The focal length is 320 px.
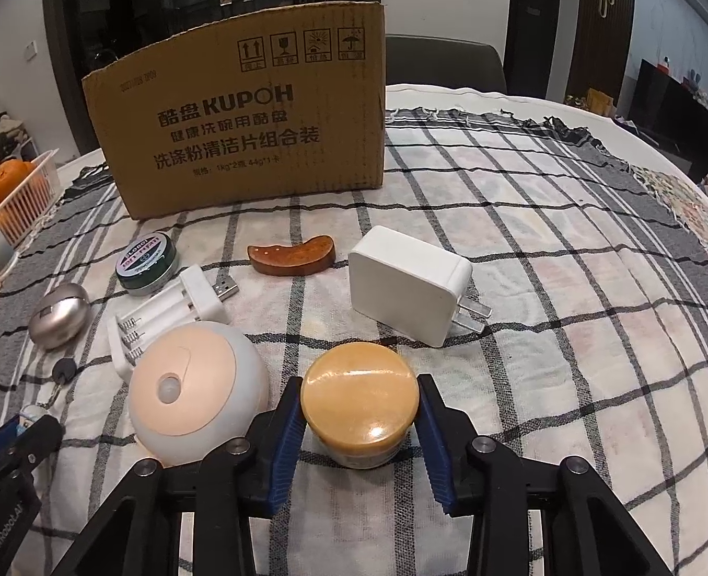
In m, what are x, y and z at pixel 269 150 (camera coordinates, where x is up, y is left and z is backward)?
(0.103, 0.063, -0.219)

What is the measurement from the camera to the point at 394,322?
0.527 ft

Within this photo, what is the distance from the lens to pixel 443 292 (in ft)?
0.42

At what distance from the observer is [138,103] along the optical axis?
0.17 meters

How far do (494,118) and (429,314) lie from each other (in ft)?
1.38

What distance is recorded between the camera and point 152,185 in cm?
22.5

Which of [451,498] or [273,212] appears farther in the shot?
[273,212]

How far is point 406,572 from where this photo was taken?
87mm

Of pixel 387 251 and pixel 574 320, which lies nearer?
pixel 387 251

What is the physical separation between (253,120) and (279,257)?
10.4cm

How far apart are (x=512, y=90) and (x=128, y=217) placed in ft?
11.59

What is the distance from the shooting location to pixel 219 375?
11.7cm

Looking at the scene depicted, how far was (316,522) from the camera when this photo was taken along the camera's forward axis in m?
0.10

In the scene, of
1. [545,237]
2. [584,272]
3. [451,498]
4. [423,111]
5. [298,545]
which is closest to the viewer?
[451,498]

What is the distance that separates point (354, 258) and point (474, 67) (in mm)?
693

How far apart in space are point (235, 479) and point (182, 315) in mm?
134

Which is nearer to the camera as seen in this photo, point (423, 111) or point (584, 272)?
point (584, 272)

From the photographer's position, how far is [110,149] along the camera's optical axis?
19.0 centimetres

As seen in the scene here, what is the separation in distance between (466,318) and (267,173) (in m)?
0.18

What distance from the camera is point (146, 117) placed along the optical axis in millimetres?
179

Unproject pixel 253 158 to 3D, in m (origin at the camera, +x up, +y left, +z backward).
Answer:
(0.099, 0.076, -0.222)

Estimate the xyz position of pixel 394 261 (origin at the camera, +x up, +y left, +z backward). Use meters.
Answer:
(0.011, -0.017, -0.138)

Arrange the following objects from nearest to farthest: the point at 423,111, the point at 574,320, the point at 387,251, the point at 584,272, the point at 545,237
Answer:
1. the point at 387,251
2. the point at 574,320
3. the point at 584,272
4. the point at 545,237
5. the point at 423,111
